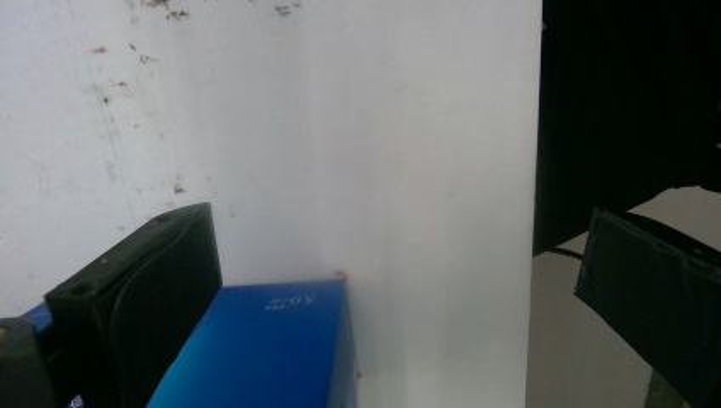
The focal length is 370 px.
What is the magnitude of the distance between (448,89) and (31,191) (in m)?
0.312

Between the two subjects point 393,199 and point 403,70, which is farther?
point 393,199

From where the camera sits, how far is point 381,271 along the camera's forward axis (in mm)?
286

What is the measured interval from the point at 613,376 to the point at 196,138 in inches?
53.64

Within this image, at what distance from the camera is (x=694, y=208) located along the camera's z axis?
3.057 ft

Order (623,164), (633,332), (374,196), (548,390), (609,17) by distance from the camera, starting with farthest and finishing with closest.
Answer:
(548,390) → (623,164) → (609,17) → (374,196) → (633,332)

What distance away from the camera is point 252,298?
271mm

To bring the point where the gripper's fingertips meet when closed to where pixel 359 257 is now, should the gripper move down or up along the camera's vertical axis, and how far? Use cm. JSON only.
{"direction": "down", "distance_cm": 3.3}

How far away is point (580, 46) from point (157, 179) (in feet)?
1.219

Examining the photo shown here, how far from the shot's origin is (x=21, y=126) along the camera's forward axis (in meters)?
0.259

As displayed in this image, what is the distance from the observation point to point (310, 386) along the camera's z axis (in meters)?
0.186

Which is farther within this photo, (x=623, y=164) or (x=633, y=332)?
(x=623, y=164)

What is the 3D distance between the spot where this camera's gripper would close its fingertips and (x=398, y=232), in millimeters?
164

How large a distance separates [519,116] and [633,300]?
0.197m

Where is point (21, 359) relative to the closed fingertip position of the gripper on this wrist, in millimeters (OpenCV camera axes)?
(-56, 14, -64)

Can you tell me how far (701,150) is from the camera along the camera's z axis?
0.330m

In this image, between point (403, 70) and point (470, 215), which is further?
point (470, 215)

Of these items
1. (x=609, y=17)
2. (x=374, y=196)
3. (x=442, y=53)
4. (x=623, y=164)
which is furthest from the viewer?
(x=623, y=164)

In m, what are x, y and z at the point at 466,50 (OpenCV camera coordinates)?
(0.069, -0.100, 0.238)

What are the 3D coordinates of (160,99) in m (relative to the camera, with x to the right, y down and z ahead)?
(-0.137, -0.072, 0.251)

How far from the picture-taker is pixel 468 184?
0.264 metres

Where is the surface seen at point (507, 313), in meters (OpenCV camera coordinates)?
(0.118, 0.088, 0.295)

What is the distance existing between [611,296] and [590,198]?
0.333 m

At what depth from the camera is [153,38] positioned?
0.240 m

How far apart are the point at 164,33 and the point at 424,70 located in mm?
171

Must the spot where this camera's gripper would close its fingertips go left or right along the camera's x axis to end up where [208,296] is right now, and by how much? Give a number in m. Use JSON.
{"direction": "left", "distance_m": 0.046}

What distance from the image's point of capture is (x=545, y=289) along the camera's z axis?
40.82 inches
